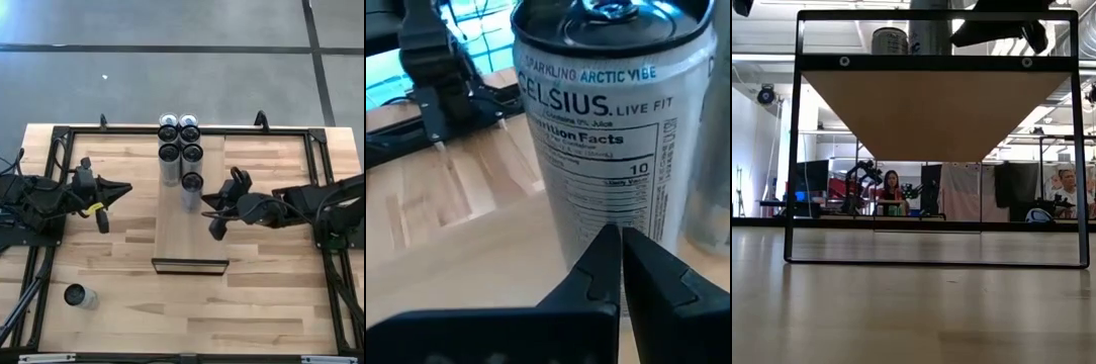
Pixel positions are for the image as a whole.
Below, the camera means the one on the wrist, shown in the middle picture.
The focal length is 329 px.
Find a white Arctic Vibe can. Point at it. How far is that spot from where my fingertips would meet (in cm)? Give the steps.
Where the fingertips would meet: at (628, 237), depth ≈ 10.9 cm
White Arctic Vibe can: at (610, 121), depth ≈ 8.0 cm
Ahead = object depth − fingertip depth = 8.0 − 10.9 = -2.9 cm
Right of the fingertips ≈ -0.7 cm
Down from the fingertips ≈ -3.3 cm
Distance = √(ahead² + right² + down²) = √((-2.9)² + (-0.7)² + (-3.3)²) = 4.4 cm
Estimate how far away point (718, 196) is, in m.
0.169
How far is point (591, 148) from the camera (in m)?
0.088
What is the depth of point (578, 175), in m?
0.097
